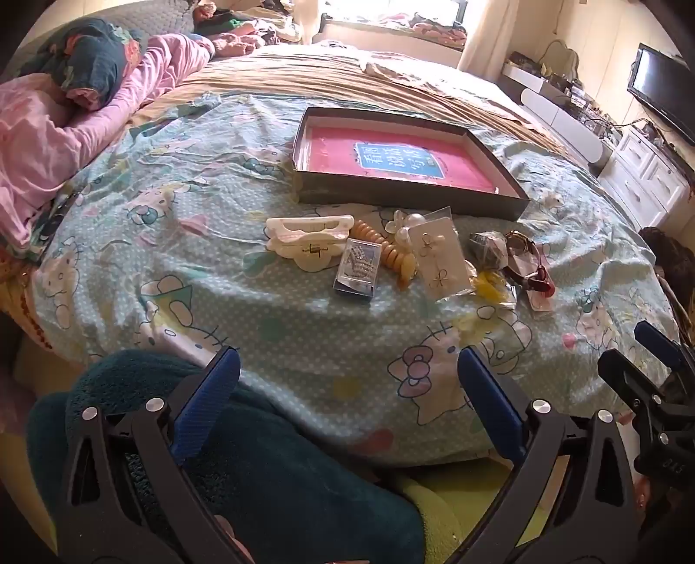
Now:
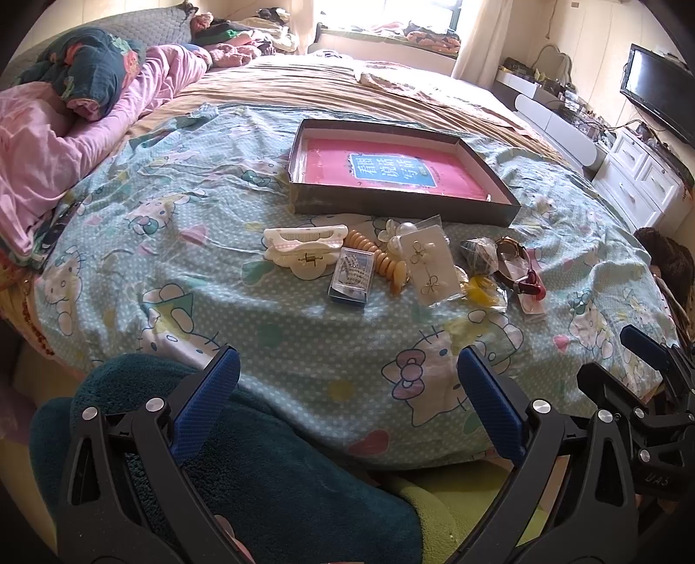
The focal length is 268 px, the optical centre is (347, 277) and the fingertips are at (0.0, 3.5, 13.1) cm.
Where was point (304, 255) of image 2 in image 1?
[309, 246]
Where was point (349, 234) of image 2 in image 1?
[355, 225]
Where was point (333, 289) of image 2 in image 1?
[339, 282]
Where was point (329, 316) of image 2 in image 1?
[333, 310]
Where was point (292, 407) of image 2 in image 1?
[295, 404]
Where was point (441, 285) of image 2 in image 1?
[451, 279]
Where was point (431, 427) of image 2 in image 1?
[437, 426]
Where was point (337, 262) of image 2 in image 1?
[342, 253]
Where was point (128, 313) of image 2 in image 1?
[126, 306]
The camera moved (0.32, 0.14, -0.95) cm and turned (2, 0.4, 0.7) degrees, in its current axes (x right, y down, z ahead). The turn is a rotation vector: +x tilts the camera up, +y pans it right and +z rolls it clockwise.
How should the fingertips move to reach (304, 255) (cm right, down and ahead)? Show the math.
In image 1: (309, 246)
Lens distortion: small
Without the rotation = (309, 246) rotated by (-2, -0.4, -0.7) degrees = (307, 256)
Parallax in x = 307 - 304 = 3 px, too small to triangulate
Estimated depth ≈ 22.3 cm
Right of the camera = (x - centre x) × depth / focal length = (304 - 347) × 22.3 / 268 = -3.6 cm
Down from the camera = (y - centre y) × depth / focal length = (255 - 277) × 22.3 / 268 = -1.8 cm
From the fingertips = (right, down, depth) - fingertips = (-3.6, -1.8, 22.3) - (0.0, 3.5, 13.1) = (-3.6, -5.3, 9.2) cm
Between the fingers? no
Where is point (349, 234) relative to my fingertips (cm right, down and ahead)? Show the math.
In image 1: (355, 225)
Lens distortion: small
Without the rotation = (355, 225) rotated by (-2, -0.4, -0.7) degrees = (353, 235)
Parallax in x = 353 - 349 = 4 px, too small to triangulate
Estimated depth ≈ 25.5 cm
Right of the camera = (x - centre x) × depth / focal length = (349 - 347) × 25.5 / 268 = 0.2 cm
Down from the camera = (y - centre y) × depth / focal length = (234 - 277) × 25.5 / 268 = -4.1 cm
From the fingertips = (right, down, depth) - fingertips = (0.2, -4.1, 25.5) - (0.0, 3.5, 13.1) = (0.2, -7.6, 12.4) cm
Between the fingers? no
